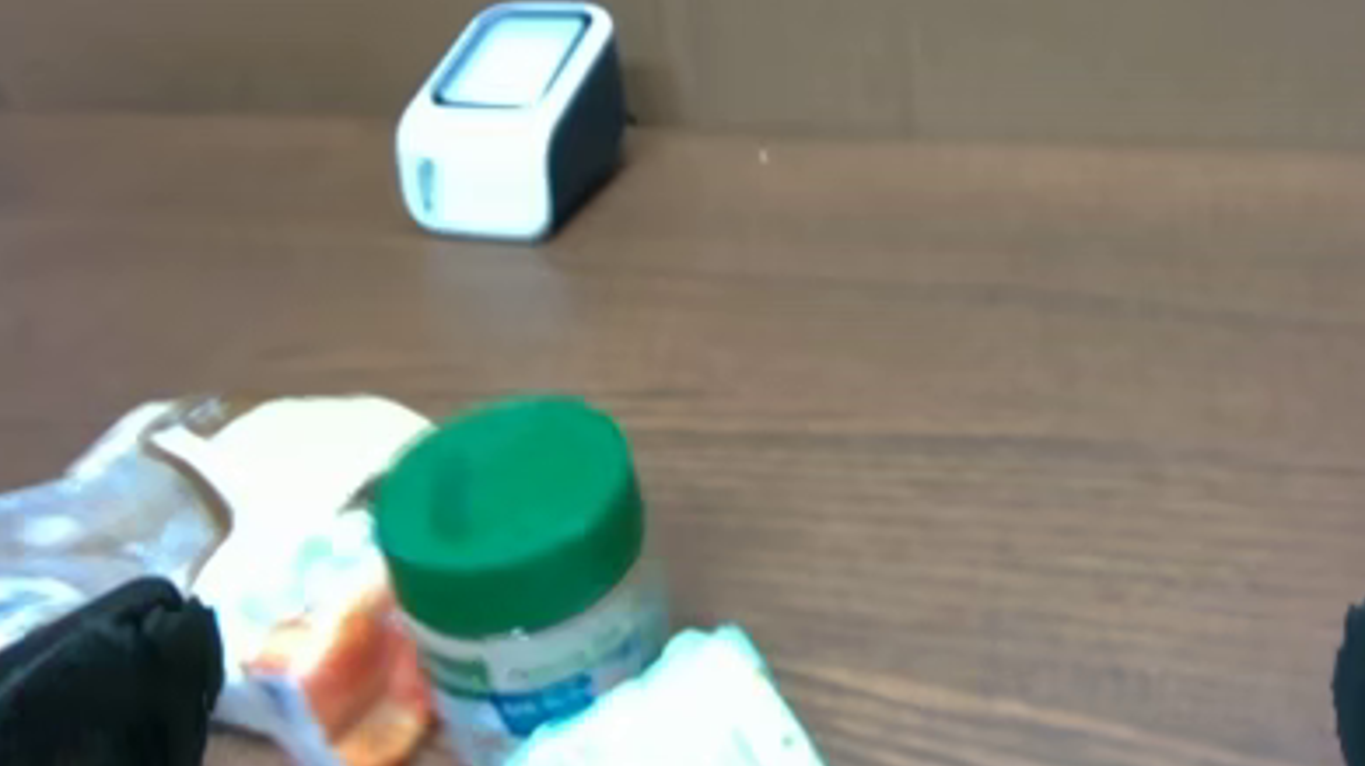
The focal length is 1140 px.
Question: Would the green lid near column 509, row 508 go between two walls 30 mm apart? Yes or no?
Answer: No.

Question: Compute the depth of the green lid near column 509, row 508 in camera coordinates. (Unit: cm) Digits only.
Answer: 27.4

